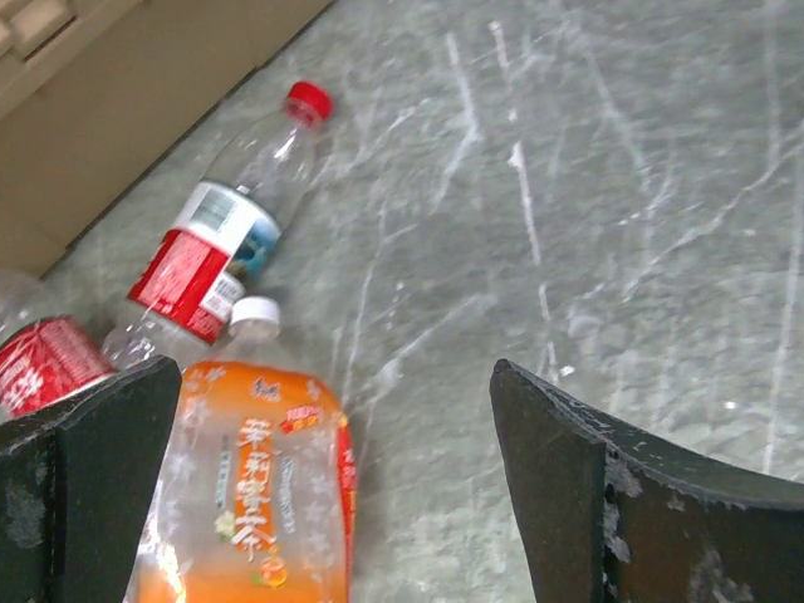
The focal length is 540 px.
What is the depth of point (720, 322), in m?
0.378
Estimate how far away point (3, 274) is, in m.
0.335
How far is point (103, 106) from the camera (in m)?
0.316
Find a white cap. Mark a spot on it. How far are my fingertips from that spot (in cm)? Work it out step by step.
Where the fingertips would meet: at (333, 368), depth ≈ 14.9 cm
White cap: at (255, 308), depth ≈ 34.0 cm
Forward = object depth - fingertip depth = 34.0 - 14.9 = 19.1 cm
Right of the fingertips ≈ -5.6 cm
Down from the fingertips ≈ -1.5 cm
Straight-line distance = sqrt(forward^2 + right^2 + down^2) = sqrt(19.1^2 + (-5.6)^2 + (-1.5)^2) = 20.0 cm
